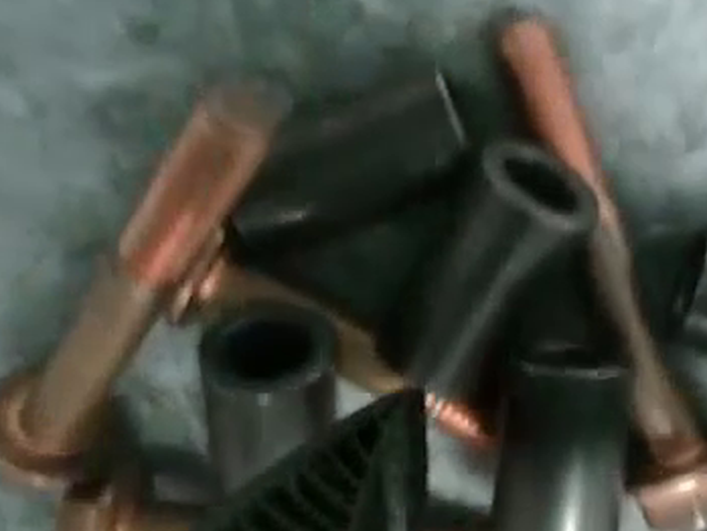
the bolts at pixel (152,280) to the spot at pixel (53,169) dist: 4.2 cm
true distance the spot at pixel (268,69) to the spot at pixel (266,286): 3.4 cm
the bolts at pixel (152,280) compared to the spot at pixel (325,284), nearer: the bolts at pixel (152,280)
the spot at pixel (298,157) camera depth: 13.3 cm
